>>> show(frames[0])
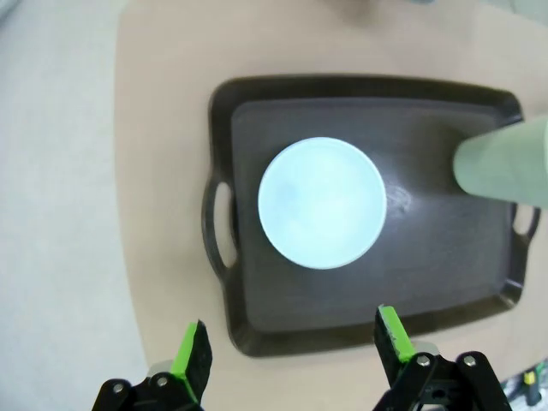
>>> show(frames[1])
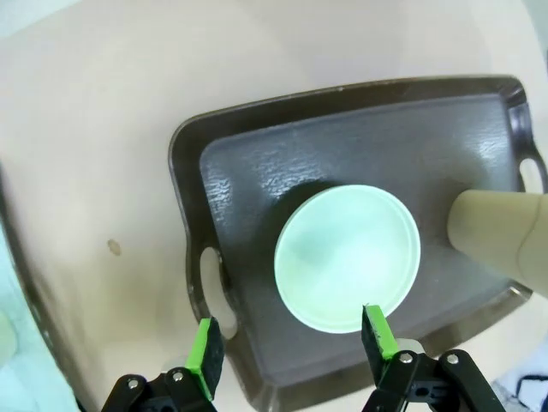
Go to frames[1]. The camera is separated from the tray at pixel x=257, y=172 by 26 centimeters.
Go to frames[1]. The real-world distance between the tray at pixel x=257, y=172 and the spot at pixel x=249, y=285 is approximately 10 centimeters.
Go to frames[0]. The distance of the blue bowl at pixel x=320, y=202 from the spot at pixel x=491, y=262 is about 29 centimeters.
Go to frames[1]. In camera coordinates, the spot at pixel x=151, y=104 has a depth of 23 centimeters.
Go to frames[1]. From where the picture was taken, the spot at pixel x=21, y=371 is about 22 centimeters away.
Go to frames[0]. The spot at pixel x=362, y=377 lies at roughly 36 centimeters from the camera.
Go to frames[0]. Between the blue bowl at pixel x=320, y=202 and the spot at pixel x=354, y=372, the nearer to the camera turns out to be the blue bowl at pixel x=320, y=202.
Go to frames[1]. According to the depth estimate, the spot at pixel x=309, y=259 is 25 centimeters from the camera.
